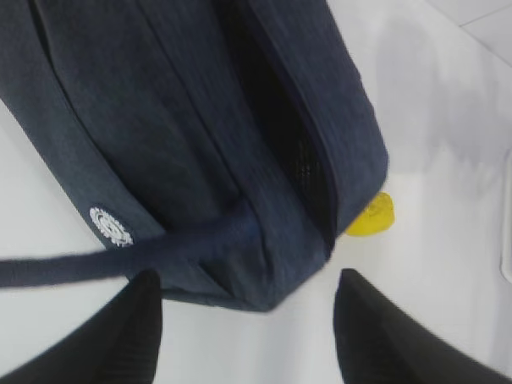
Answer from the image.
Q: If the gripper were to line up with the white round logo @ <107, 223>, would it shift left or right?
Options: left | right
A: left
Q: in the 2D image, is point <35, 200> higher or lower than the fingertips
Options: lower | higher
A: higher
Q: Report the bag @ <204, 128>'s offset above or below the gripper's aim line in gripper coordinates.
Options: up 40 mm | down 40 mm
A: up 40 mm
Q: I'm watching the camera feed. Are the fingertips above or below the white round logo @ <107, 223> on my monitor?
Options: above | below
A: below
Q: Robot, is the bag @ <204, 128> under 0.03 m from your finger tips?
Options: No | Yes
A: No
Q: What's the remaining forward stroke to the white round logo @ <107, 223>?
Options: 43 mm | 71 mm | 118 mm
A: 118 mm
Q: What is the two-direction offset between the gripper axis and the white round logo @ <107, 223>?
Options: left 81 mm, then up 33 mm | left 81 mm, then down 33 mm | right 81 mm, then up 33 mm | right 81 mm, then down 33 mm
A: left 81 mm, then down 33 mm
